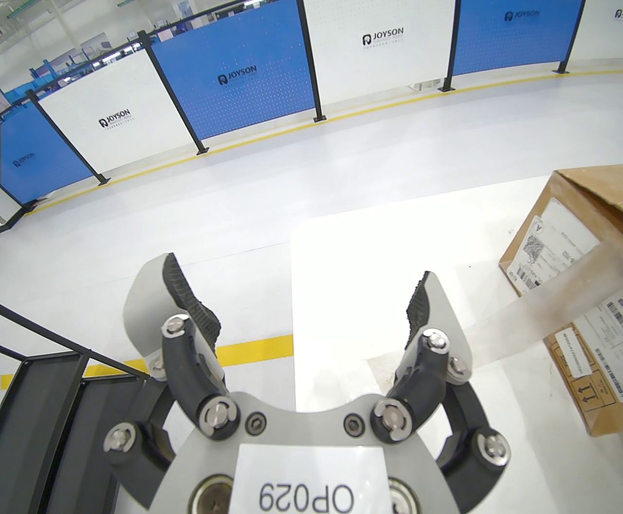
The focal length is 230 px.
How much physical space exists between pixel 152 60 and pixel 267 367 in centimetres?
280.2

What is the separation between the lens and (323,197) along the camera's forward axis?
161.4cm

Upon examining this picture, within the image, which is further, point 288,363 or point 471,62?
point 471,62

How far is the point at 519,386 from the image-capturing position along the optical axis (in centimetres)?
32.5

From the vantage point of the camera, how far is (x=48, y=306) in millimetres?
1507

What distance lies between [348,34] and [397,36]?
1.528 feet

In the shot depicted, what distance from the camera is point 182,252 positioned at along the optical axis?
5.199ft

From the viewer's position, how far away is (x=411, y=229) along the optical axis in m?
0.442

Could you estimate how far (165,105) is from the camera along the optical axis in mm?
2277

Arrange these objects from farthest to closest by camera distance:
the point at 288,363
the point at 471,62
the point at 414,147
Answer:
the point at 471,62 → the point at 414,147 → the point at 288,363

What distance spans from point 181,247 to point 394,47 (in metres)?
2.636

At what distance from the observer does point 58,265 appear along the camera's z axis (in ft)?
5.916

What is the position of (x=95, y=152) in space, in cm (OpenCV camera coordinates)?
(-235.4, -124.8, 249.5)

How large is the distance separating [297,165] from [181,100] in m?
1.481

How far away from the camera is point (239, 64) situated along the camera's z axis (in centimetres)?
209.9

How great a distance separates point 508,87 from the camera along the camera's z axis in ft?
6.992

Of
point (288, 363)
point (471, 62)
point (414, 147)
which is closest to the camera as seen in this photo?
point (288, 363)

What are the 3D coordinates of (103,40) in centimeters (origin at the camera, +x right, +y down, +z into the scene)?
(-258.9, -289.2, 266.2)

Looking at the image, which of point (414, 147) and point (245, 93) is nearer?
point (414, 147)

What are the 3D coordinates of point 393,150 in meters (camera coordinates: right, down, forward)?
(0.722, -0.885, 1.811)

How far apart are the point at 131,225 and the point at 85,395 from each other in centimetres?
140.2

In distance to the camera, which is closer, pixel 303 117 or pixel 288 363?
pixel 288 363

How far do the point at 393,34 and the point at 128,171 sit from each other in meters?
3.198
